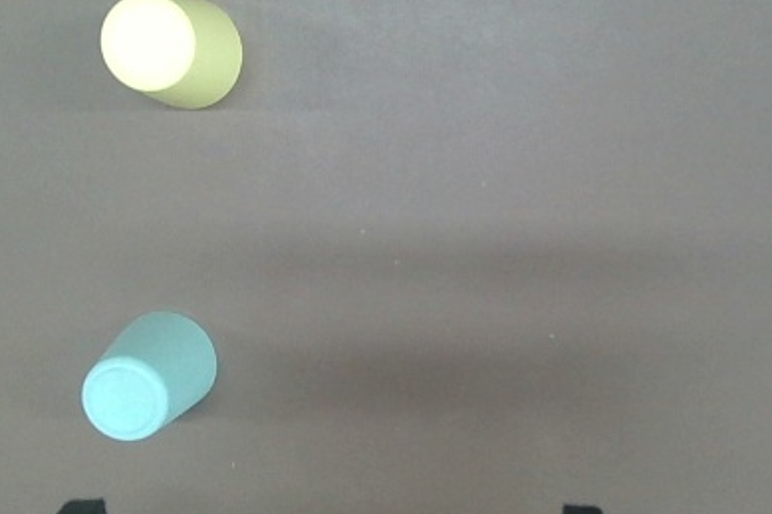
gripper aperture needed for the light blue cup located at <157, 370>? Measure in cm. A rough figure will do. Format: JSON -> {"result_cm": 7}
